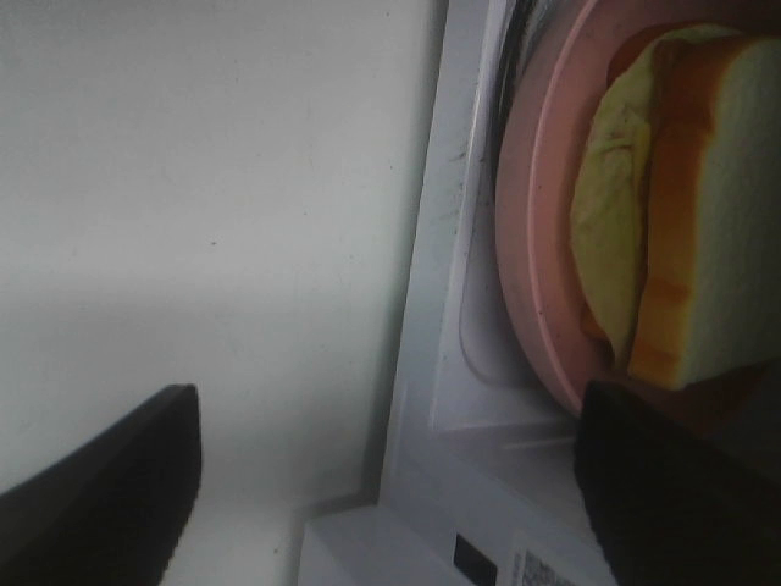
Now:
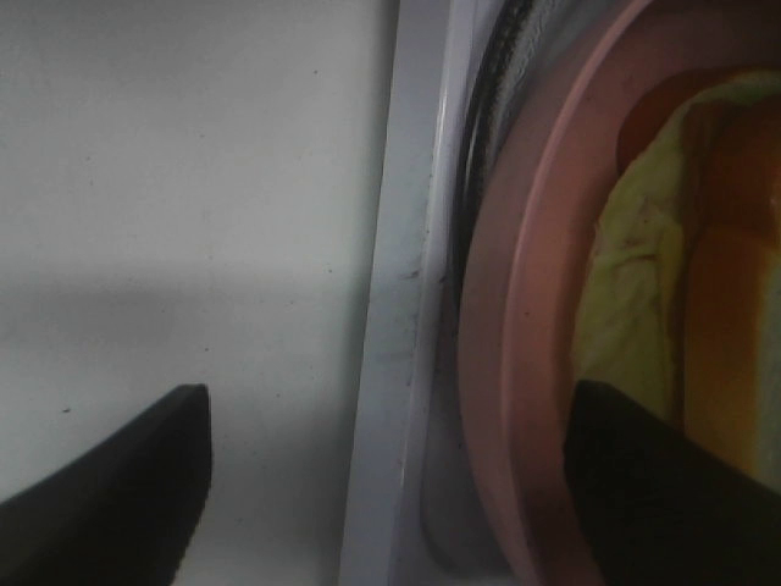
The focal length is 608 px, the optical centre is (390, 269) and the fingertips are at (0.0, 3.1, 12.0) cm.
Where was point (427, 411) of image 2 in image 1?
[467, 255]
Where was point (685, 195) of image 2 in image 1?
[652, 103]
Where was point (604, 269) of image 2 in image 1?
[595, 153]
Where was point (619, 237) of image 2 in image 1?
[606, 131]
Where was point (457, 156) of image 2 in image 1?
[495, 72]
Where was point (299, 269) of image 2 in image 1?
[370, 161]
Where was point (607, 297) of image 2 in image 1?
[596, 174]
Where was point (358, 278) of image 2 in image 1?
[413, 170]
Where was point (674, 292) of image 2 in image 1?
[643, 172]
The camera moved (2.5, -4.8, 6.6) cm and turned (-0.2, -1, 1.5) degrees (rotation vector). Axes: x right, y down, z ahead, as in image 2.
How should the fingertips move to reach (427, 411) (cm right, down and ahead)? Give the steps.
Match in image 1: (467, 255)
Lens distortion: small
Corrected for the turn = (467, 255) rotated by (0.2, 1, -1.5) degrees = (477, 251)
Disparity in y = 251 - 411 = -160 px
Pixels from centre = 251 - 269 = -18 px
Depth = (focal length * move down - pixels from centre * move ahead) / disparity = (608 * (-4.8) - (-18) * 6.6) / (-160) = (-2918.4 - (-118.8)) / (-160) = -2799.6 / (-160) = 17.5 cm
Right of the camera = (x - centre x) * depth / focal length = (427 - 390) * 17.5 / 608 = 1.1 cm
Down from the camera = (y - centre y) * depth / focal length = (411 - 269) * 17.5 / 608 = 4.1 cm
Offset = (right, down, depth) - fingertips = (1.1, 4.1, 17.5) - (0.0, 3.1, 12.0) = (1.1, 1.0, 5.5) cm
Between the fingers? no
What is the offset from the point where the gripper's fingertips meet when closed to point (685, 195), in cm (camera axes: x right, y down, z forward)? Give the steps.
Match in image 1: (652, 103)
Lens distortion: small
Corrected for the turn = (652, 103) rotated by (0.2, 1, -1.5) degrees = (660, 92)
Disparity in y = 92 - 195 = -103 px
Pixels from centre = 92 - 269 = -177 px
Depth = (focal length * move down - pixels from centre * move ahead) / disparity = (608 * (-4.8) - (-177) * 6.6) / (-103) = (-2918.4 - (-1168.2)) / (-103) = -1750.2 / (-103) = 17.0 cm
Right of the camera = (x - centre x) * depth / focal length = (685 - 390) * 17.0 / 608 = 8.2 cm
Down from the camera = (y - centre y) * depth / focal length = (195 - 269) * 17.0 / 608 = -2.1 cm
Offset = (right, down, depth) - fingertips = (8.2, -2.1, 17.0) - (0.0, 3.1, 12.0) = (8.2, -5.2, 5.0) cm
Between the fingers? no
